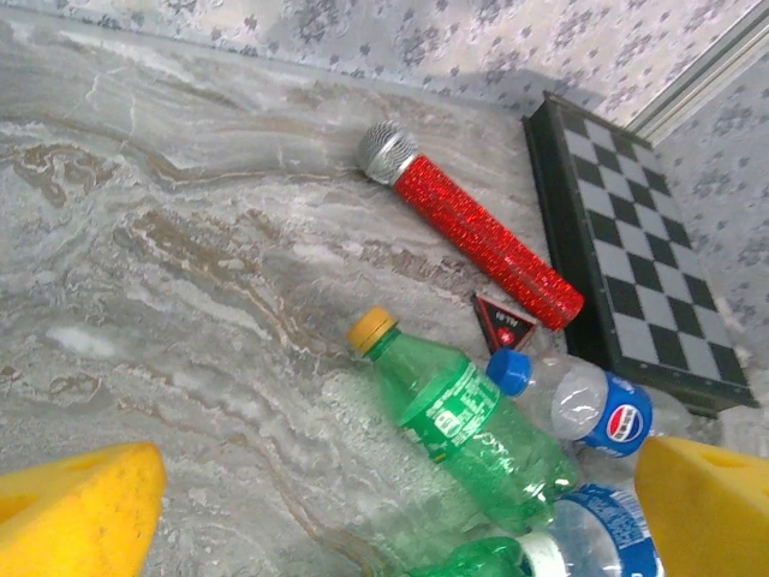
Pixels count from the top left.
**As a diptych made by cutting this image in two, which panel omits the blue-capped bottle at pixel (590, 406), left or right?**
Left

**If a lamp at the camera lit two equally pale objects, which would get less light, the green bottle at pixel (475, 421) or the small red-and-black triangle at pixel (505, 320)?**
The small red-and-black triangle

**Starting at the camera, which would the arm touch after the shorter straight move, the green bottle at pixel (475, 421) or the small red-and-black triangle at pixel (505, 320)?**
The green bottle

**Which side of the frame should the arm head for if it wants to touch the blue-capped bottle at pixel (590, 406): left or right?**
Right

